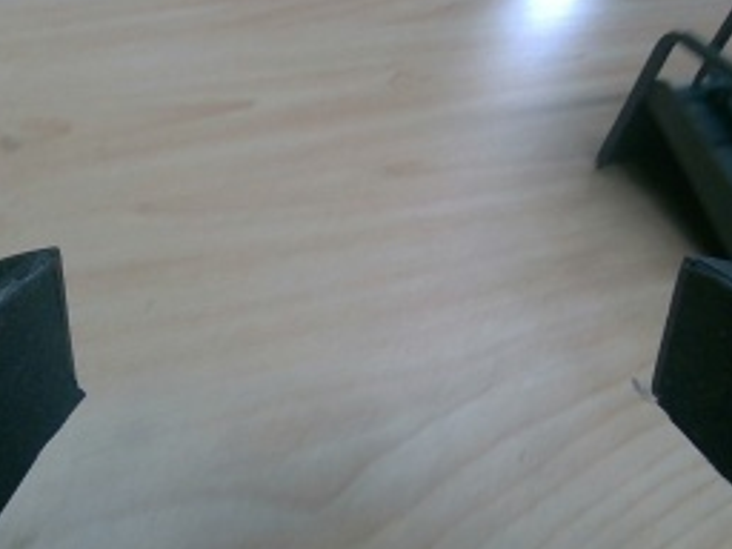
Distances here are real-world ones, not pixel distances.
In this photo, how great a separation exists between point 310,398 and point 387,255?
6.0 centimetres

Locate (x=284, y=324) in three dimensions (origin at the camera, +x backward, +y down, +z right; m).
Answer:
(-0.181, 0.015, -0.024)

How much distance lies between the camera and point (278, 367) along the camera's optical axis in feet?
0.561

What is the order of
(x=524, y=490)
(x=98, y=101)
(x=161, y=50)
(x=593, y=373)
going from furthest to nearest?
(x=161, y=50) > (x=98, y=101) > (x=593, y=373) > (x=524, y=490)

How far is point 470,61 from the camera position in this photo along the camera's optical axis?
300 millimetres

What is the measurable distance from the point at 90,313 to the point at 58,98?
10.8 centimetres

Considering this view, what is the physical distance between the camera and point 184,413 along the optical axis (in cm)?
15.7

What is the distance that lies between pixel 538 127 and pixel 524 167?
0.032 meters

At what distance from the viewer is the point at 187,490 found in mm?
145

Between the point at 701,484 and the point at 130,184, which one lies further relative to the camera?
the point at 130,184

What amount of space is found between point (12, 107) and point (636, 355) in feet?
0.768

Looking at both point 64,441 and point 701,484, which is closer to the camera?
point 64,441

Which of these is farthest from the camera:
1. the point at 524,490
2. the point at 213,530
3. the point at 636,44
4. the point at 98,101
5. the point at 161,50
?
the point at 636,44

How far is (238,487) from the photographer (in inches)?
5.83

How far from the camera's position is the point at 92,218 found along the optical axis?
0.194m

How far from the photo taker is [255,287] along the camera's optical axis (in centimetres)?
18.8

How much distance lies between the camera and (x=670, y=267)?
0.225 m

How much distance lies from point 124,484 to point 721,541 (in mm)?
147

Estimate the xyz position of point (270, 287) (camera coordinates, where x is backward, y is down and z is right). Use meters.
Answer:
(-0.189, 0.004, -0.030)

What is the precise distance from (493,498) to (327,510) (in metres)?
0.042

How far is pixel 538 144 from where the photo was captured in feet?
0.861

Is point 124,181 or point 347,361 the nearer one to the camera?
point 347,361

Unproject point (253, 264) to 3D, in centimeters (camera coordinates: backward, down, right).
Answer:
(-19.4, -0.3, -3.6)
